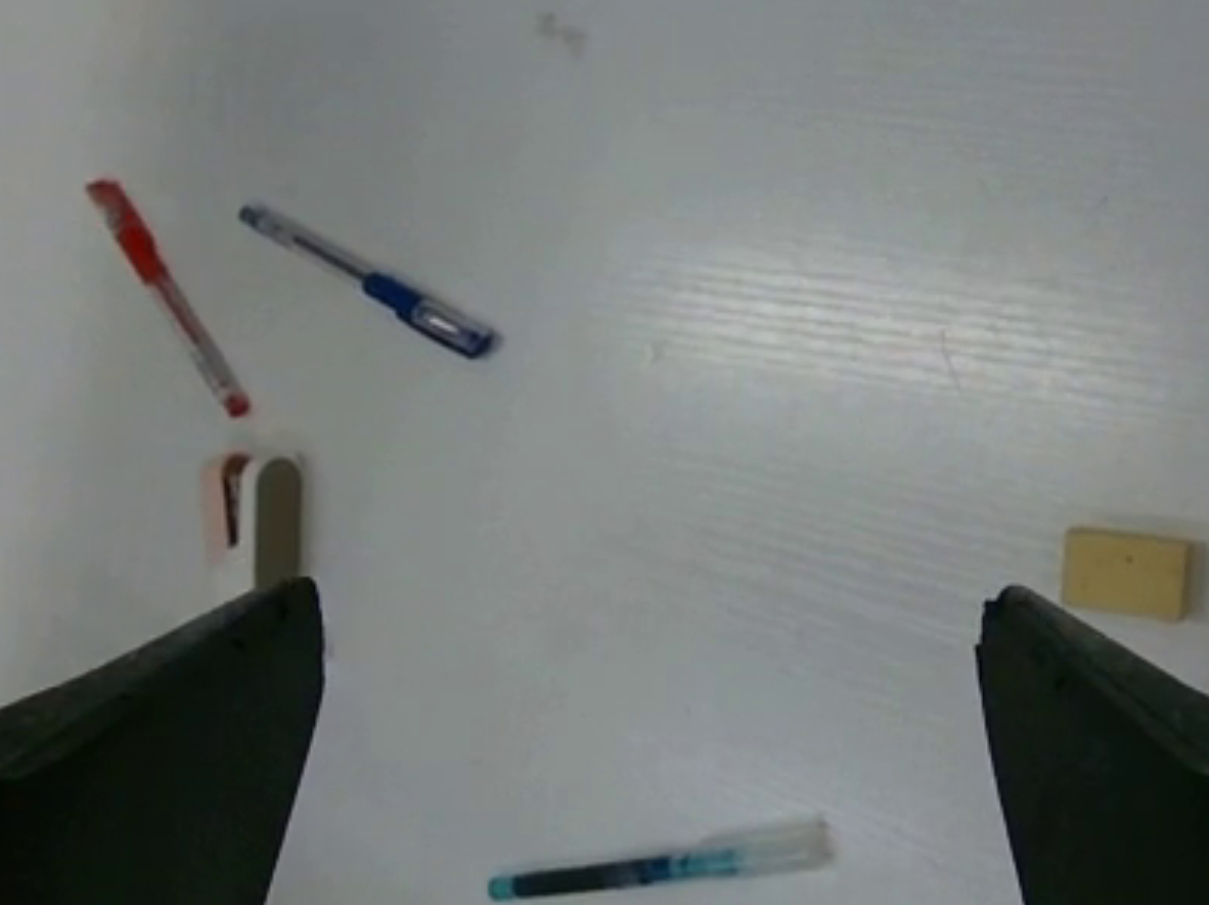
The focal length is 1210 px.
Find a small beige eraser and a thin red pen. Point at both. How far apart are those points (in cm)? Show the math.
Small beige eraser: at (1124, 572), depth ≈ 32.9 cm
Thin red pen: at (170, 299), depth ≈ 55.0 cm
Difference in the image plane ≈ 37.2 cm
Depth difference = 55.0 - 32.9 = 22.1 cm
Distance = √(difference in the image plane² + depth difference²) = √(37.2² + 22.1²) = 43.3 cm
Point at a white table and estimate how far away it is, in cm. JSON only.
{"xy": [912, 102], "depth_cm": 36.8}
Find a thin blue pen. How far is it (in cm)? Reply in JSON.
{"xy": [363, 280], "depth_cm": 48.0}
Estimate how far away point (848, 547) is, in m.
0.38
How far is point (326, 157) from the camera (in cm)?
49.5
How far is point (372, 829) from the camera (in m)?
0.50
